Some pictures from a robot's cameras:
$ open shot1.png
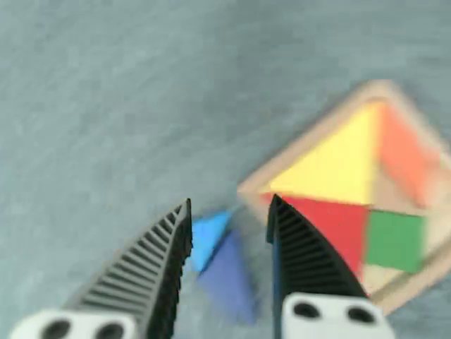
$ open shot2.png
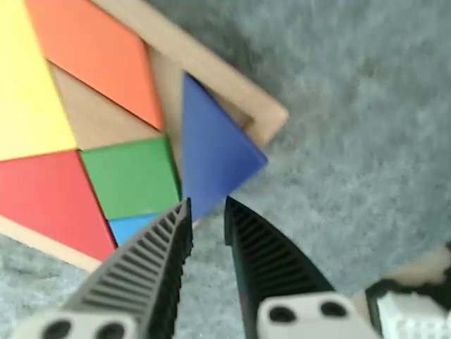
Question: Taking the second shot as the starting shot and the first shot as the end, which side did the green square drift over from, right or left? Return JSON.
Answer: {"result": "left"}

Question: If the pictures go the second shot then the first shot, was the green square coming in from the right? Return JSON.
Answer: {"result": "no"}

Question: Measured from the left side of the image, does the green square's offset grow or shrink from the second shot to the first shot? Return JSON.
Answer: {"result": "grow"}

